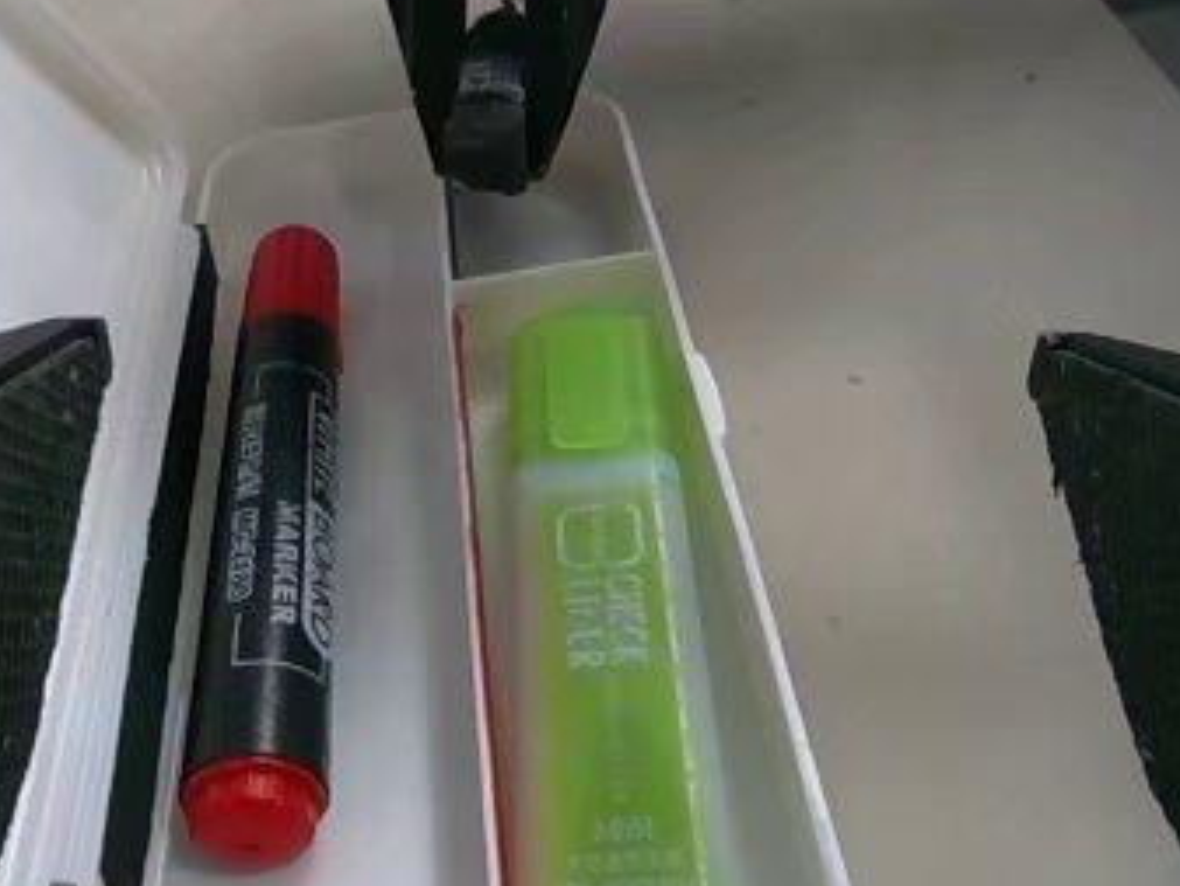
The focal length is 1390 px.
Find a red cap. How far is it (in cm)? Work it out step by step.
Location: (253, 807)
Edge pixels: (187, 812), (320, 812)
Apparent span = 320 − 187 = 133 px
Physical span ≈ 1.6 cm
Distance = focal length × physical span ÷ apparent span = 1390 × 1.6 ÷ 133 = 16.7 cm
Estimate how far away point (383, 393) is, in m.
0.24
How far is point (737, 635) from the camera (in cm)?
18.5
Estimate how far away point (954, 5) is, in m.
0.33
